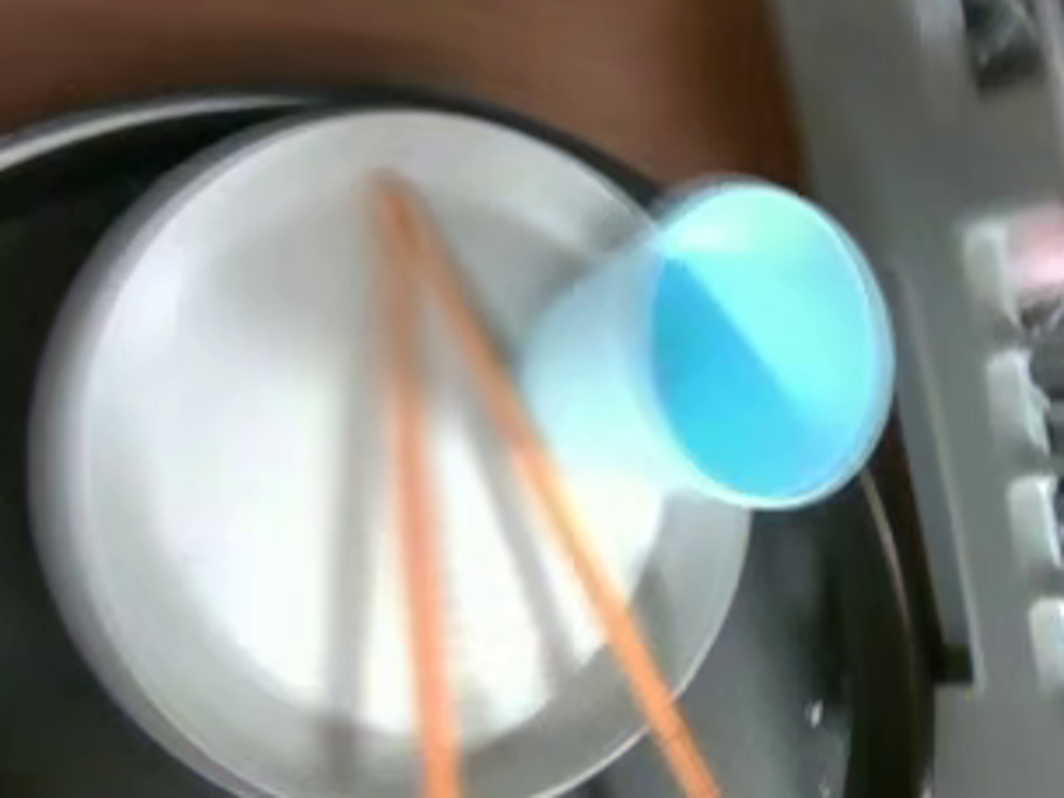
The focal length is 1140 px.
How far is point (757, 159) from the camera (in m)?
0.39
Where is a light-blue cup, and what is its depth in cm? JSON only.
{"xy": [712, 351], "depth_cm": 31.6}
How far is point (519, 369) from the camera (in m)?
0.33
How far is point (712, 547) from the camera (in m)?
0.35
